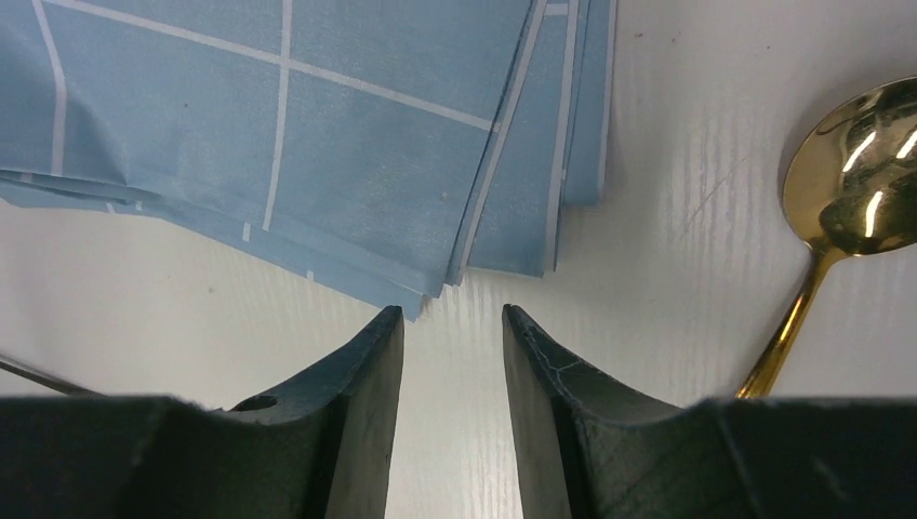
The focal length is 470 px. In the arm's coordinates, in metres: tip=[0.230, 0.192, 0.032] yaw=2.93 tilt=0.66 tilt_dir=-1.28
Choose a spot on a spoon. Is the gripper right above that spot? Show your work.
Spoon: pixel (851, 175)
Spot straight below the gripper: (475, 287)
Offset right in the image ≈ 0.098 m
Offset up in the image ≈ 0.048 m
Image right, in the arm's axes = (cos(yaw), sin(yaw)) = (cos(2.93), sin(2.93)) = (-0.978, 0.210)
Image up, in the arm's axes = (-sin(yaw), cos(yaw)) = (-0.210, -0.978)
Move = offset right · image right + offset up · image up = 0.098 · (-0.978, 0.210) + 0.048 · (-0.210, -0.978) = (-0.106, -0.026) m
Goal = tip + move = (0.230, 0.192) + (-0.106, -0.026) = (0.124, 0.166) m
Length of the move = √((-0.106)² + (-0.026)²) = 0.109 m
Lined up (within 0.02 m)? 0.109 ≥ 0.02, so no
